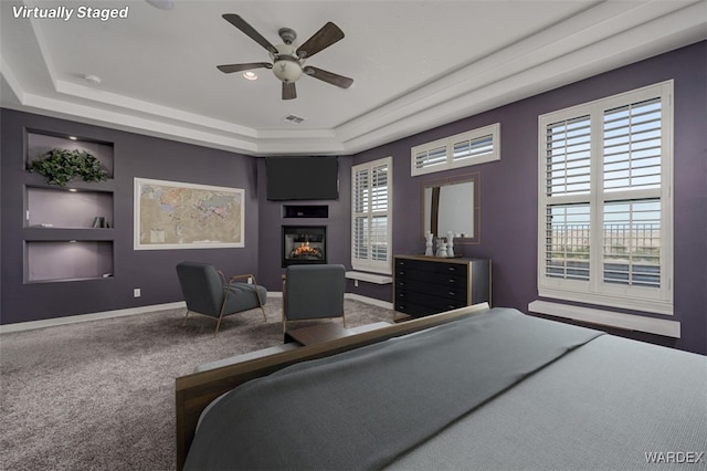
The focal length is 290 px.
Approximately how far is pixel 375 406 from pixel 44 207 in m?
5.49

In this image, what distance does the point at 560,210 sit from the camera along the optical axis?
312 cm

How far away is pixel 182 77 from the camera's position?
11.8 ft

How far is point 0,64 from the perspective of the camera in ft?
9.48

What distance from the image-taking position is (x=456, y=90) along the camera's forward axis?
3598mm

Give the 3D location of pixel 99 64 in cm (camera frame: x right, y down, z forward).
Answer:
(-284, -191, 330)

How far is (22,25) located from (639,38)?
203 inches

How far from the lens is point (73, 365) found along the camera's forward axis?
2740 mm

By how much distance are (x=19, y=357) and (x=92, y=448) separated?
7.10 ft

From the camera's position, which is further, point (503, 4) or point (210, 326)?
point (210, 326)

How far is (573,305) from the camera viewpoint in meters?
3.03

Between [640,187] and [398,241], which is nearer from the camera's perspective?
[640,187]

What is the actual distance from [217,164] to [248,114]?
1293mm

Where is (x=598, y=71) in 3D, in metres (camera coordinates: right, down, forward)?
(2.34, -1.57, 2.82)

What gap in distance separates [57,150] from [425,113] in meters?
5.02

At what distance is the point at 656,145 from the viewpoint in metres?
2.52

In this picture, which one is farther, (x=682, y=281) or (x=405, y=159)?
(x=405, y=159)

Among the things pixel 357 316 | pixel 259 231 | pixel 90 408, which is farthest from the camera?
pixel 259 231

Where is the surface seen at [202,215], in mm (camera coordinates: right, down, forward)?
(-2690, -365, 5254)

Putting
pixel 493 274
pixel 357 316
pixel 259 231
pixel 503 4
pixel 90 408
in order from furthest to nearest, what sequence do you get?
pixel 259 231 > pixel 357 316 > pixel 493 274 > pixel 503 4 > pixel 90 408

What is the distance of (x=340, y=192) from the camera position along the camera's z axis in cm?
587

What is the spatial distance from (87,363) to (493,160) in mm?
4859

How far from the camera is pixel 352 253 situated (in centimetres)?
580
